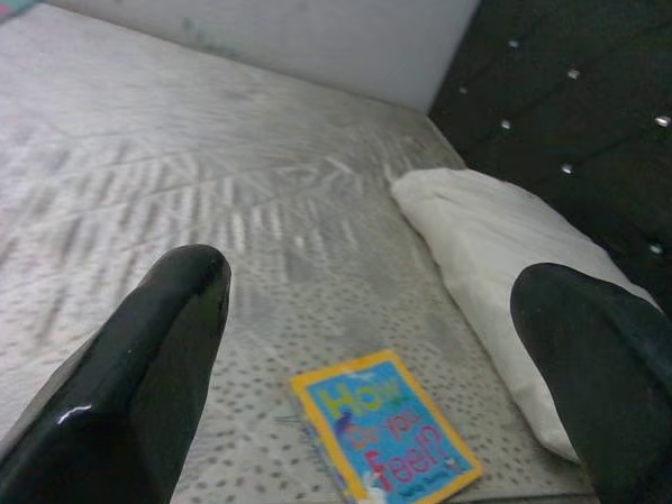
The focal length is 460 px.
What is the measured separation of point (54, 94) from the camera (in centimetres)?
88.6

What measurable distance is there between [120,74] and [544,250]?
0.988m

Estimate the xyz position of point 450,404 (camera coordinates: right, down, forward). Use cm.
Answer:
(15.1, 20.3, 60.2)

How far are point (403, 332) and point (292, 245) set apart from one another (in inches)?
9.12

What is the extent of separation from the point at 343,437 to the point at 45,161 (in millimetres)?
614

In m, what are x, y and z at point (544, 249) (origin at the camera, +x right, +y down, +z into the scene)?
(0.327, -0.003, 0.706)

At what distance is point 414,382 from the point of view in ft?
1.963

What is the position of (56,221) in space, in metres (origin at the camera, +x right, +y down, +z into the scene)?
(-0.376, -0.041, 0.624)

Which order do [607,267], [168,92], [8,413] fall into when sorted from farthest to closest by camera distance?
[168,92]
[607,267]
[8,413]

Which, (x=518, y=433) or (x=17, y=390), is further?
(x=518, y=433)

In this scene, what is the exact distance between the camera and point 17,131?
0.756 m

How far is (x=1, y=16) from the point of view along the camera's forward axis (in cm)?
108.0

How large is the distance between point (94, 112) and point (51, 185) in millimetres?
272

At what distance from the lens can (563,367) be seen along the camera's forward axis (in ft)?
0.279

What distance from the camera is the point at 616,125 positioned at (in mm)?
953

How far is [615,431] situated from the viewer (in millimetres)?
71

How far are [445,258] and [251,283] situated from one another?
349mm

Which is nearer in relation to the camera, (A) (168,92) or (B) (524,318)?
(B) (524,318)

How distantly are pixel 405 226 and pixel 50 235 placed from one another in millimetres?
624

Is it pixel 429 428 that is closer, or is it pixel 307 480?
pixel 307 480

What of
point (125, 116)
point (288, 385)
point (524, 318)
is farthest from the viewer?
point (125, 116)

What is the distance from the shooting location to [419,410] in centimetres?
56.5

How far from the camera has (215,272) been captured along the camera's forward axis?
93mm
